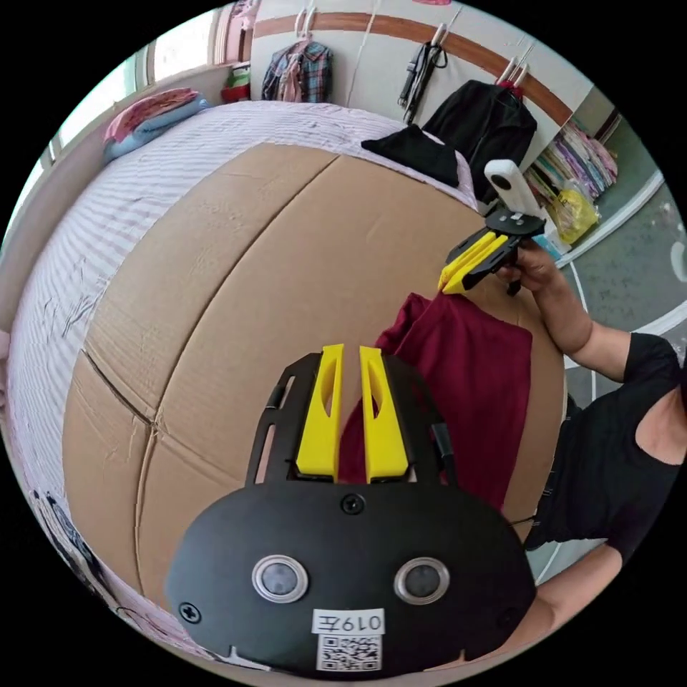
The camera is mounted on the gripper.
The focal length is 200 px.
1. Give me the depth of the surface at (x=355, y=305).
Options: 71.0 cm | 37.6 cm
37.6 cm
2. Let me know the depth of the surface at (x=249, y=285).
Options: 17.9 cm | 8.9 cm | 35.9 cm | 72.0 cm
35.9 cm
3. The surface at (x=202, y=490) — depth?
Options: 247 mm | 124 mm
247 mm
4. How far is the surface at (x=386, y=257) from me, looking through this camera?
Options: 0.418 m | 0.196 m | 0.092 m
0.418 m
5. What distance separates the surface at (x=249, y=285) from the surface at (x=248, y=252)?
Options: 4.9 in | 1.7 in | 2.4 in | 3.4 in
3.4 in
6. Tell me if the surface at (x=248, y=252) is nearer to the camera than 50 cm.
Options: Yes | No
Yes
